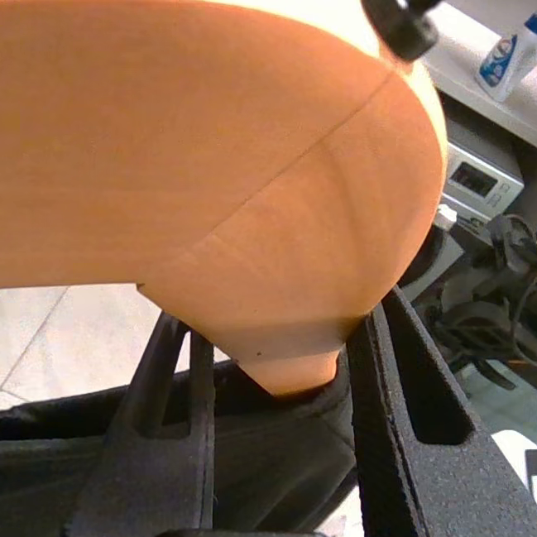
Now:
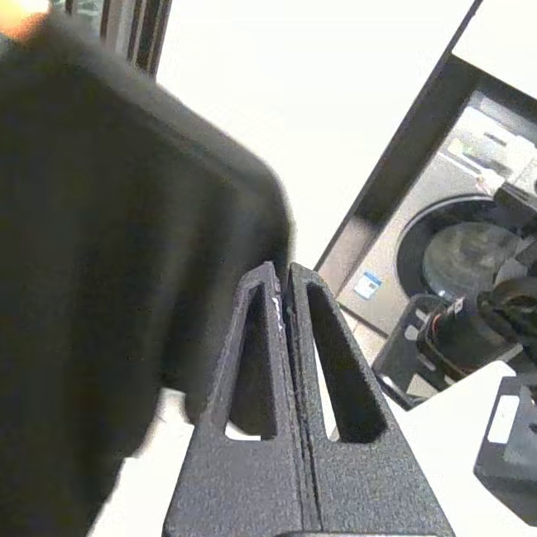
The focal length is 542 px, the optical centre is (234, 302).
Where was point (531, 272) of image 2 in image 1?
[482, 297]
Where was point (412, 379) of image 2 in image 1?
hidden
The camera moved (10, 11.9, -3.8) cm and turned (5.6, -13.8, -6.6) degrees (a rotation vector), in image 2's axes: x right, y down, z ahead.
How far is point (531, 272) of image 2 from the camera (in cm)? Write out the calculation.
Same point in image 1: (482, 297)
Lens distortion: small
Corrected for the turn = (482, 297) rotated by (-5.6, 13.8, 6.6) degrees = (661, 396)
Shift in x = 661 - 531 = 130 px
Pixels from centre = 661 - 234 = 427 px
Depth = (focal length · move right - pixels from centre · move ahead) / shift = (542 · 10 - 427 · (-3.8)) / 130 = (5420 - (-1622.6)) / 130 = 7042.6 / 130 = 54.2 cm
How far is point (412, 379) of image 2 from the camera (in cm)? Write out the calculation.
Same point in image 1: hidden, so can't triangulate
Depth ≈ 66.0 cm
